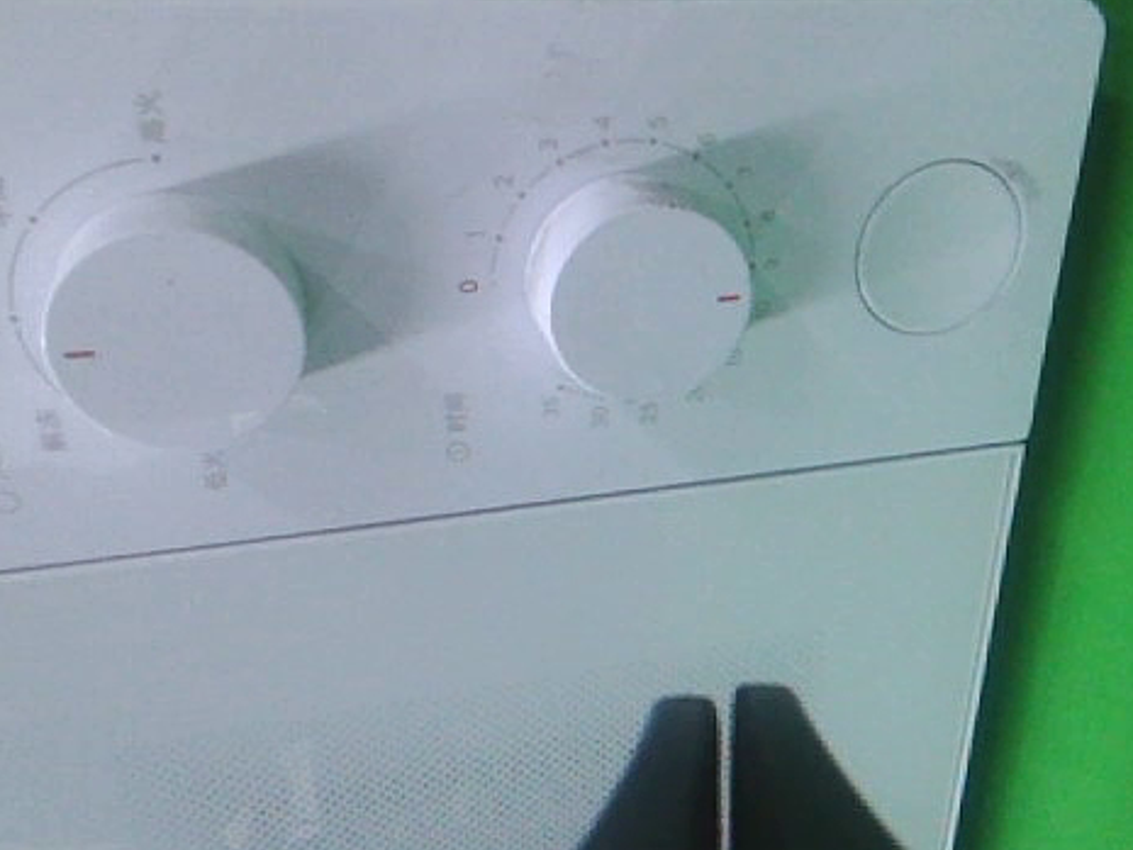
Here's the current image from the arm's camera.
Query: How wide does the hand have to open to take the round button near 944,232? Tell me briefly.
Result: Somewhere near 34 millimeters.
